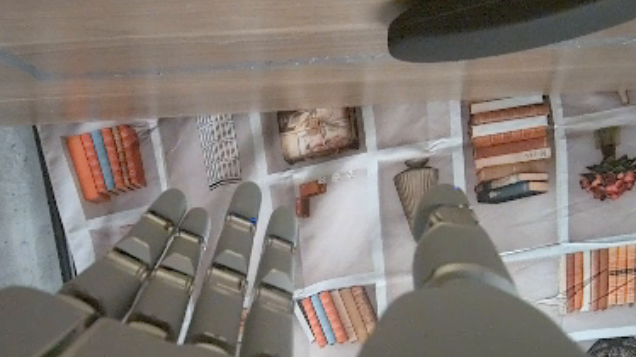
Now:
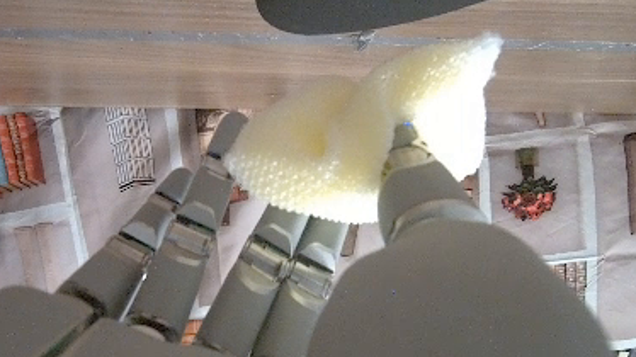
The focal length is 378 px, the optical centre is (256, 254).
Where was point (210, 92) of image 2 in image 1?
[292, 98]
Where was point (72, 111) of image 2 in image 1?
[168, 120]
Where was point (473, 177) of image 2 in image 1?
[549, 160]
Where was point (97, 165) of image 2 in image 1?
[191, 168]
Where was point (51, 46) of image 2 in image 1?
[183, 77]
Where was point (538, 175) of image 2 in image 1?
[619, 155]
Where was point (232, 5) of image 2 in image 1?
[353, 38]
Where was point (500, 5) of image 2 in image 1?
hidden
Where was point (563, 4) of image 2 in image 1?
out of view
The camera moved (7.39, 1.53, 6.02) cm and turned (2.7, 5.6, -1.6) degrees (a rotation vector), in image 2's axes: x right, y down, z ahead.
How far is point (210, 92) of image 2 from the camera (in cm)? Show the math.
Match in image 1: (292, 98)
Lens distortion: small, but non-square pixels can throw off triangulation
Depth by eye ~ 49.7 cm
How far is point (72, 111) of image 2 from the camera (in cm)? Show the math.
Match in image 1: (168, 120)
Lens distortion: small, but non-square pixels can throw off triangulation
Depth by eye ~ 58.4 cm
